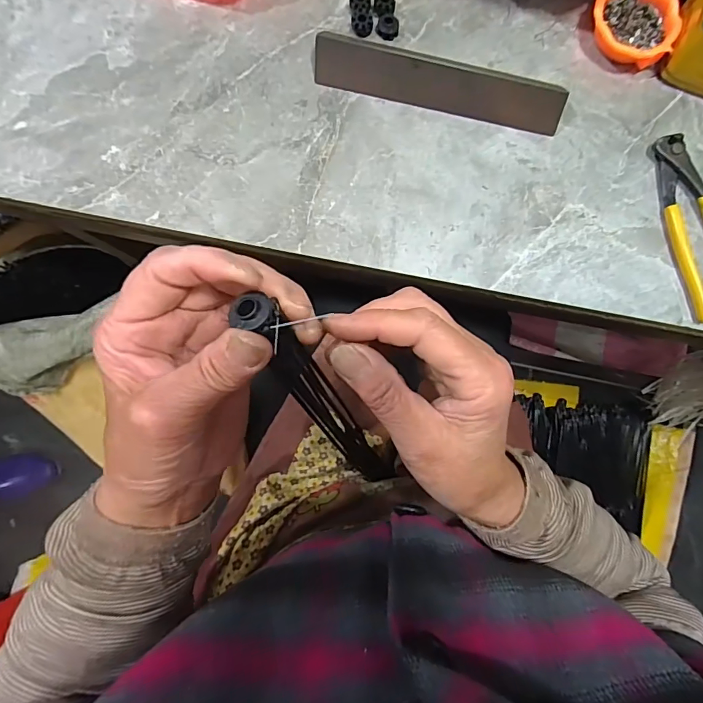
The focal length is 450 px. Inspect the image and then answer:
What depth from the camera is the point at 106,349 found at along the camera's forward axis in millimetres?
210

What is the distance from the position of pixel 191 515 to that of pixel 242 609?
61 mm

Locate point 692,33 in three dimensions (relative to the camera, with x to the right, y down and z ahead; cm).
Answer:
(29.9, -27.8, 35.0)

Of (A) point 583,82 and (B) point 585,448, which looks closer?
(A) point 583,82

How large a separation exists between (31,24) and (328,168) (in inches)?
11.10

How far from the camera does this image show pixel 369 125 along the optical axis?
389mm

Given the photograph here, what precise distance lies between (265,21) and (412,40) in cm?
13.1

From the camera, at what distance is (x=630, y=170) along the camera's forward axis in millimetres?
380

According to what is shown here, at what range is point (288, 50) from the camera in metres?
0.40

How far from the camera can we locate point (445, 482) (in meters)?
0.22

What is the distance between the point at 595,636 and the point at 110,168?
1.543ft

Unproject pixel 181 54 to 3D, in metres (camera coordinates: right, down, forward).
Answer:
(-0.144, -0.260, 0.400)

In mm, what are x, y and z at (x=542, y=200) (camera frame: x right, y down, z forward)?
(173, -135, 379)

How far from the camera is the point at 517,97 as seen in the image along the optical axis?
0.37 metres

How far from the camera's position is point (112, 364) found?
0.695 ft

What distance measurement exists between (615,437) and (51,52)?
1229 millimetres

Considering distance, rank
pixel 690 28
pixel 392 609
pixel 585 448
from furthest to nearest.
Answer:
pixel 585 448, pixel 690 28, pixel 392 609

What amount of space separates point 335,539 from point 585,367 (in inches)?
39.50

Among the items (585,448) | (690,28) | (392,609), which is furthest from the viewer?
(585,448)

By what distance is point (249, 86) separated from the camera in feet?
1.29

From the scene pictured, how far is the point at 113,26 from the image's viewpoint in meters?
0.40

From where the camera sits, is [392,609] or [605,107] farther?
[605,107]
